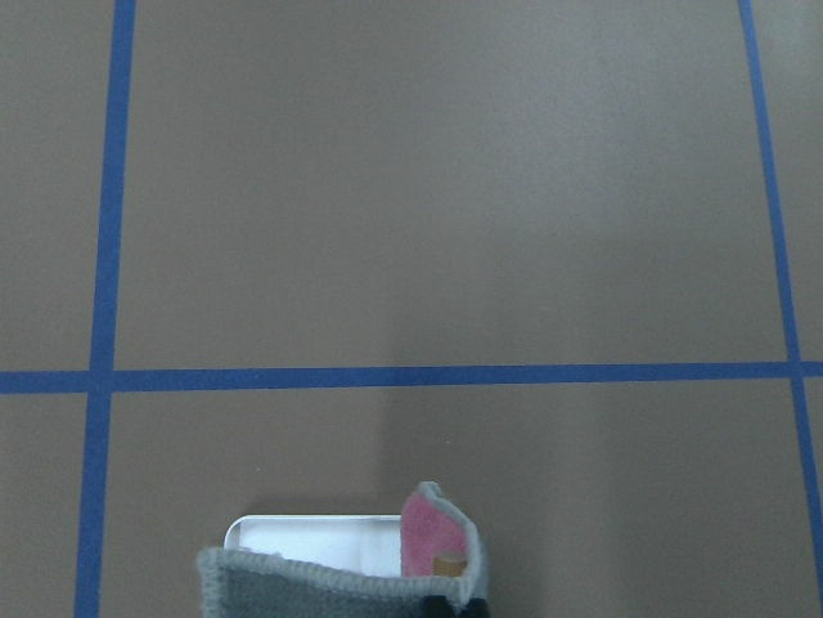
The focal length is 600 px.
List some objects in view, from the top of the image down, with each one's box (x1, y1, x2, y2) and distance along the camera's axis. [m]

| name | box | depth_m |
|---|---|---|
| pink cloth | [401, 492, 467, 577] | 0.206 |
| white plastic tray | [224, 515, 400, 577] | 0.291 |
| gray cloth | [198, 548, 457, 618] | 0.197 |

